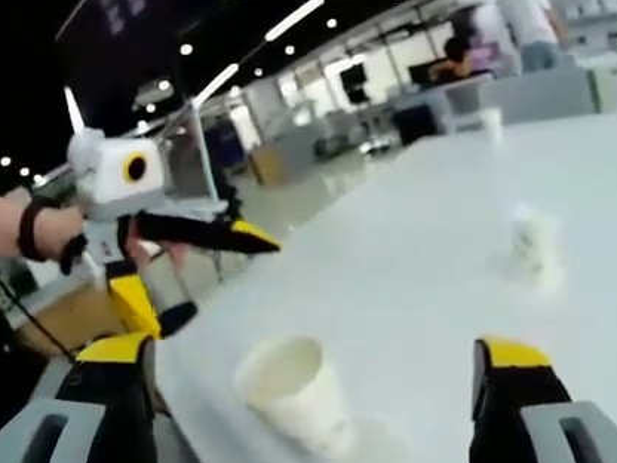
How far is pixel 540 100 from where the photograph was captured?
0.814 m

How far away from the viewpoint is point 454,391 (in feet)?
0.796

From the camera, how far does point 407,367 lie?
296 mm

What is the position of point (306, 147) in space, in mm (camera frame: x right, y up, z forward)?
(-38, 1424, 5244)

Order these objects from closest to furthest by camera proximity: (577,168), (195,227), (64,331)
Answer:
(195,227) < (577,168) < (64,331)

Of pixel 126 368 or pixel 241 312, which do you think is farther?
pixel 241 312

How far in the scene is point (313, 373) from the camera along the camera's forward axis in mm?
233

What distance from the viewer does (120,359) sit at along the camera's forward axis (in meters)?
0.086

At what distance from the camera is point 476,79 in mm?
1770

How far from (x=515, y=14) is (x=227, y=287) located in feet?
8.195

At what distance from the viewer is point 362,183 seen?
37.98 inches

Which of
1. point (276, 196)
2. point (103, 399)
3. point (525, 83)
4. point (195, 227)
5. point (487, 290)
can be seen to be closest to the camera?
point (103, 399)

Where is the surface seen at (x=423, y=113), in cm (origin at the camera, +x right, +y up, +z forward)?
(165.2, 166.3, 407.6)

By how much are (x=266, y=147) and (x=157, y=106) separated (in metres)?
2.132

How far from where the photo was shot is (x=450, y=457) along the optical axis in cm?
18.4

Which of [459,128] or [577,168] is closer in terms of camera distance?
[577,168]

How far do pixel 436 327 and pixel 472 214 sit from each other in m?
0.274

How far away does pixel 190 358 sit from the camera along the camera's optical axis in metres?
0.459

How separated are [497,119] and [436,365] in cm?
84.9

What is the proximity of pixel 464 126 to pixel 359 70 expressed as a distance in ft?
9.835

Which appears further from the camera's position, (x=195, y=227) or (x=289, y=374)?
(x=195, y=227)

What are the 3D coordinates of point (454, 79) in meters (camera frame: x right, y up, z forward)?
(1.087, 1.104, 1.955)

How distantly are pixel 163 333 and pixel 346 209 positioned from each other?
1.725 feet
